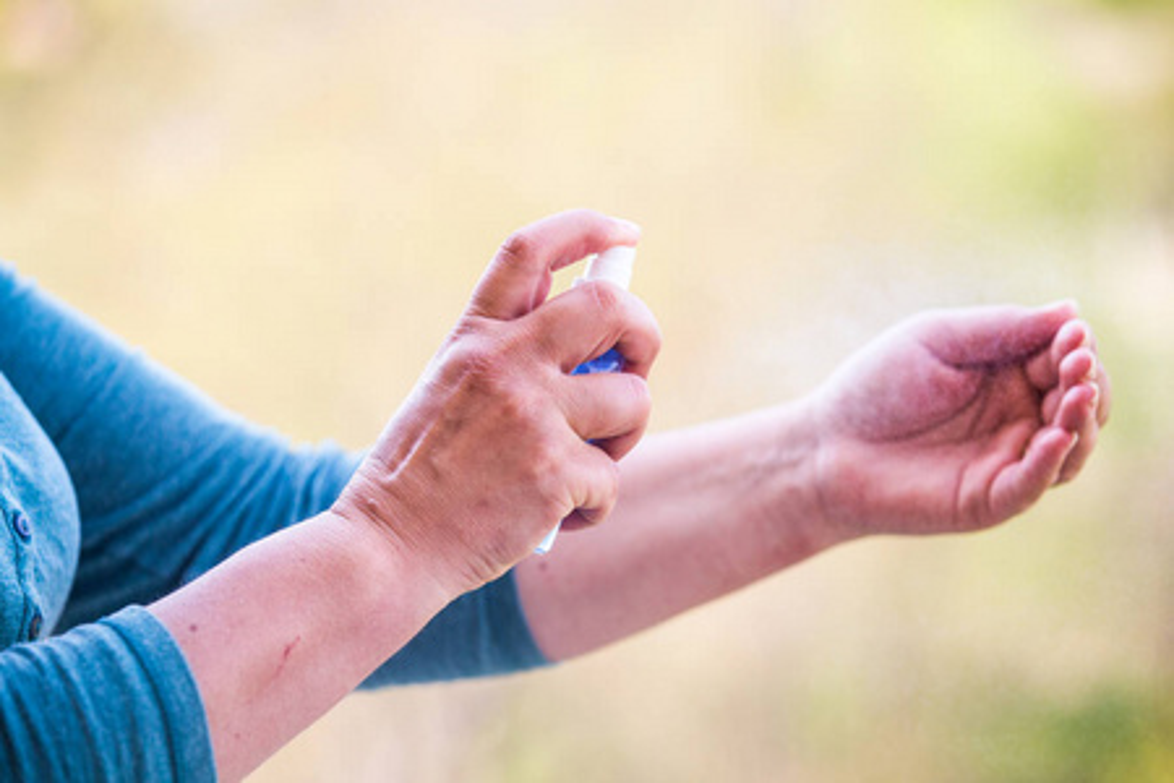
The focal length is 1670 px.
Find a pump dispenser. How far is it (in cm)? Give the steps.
Location: (611, 358)
Opposite edges: (546, 552), (619, 246)
Span in the image = √((619 − 546)² + (552 − 246)²) = 315 px
Actual span ≈ 12.0 cm
Distance = focal length × actual span / span in the image = 1670 × 12.0 / 315 = 63.6 cm
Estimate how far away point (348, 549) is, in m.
0.59
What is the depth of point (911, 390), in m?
0.77
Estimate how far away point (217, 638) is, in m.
0.56
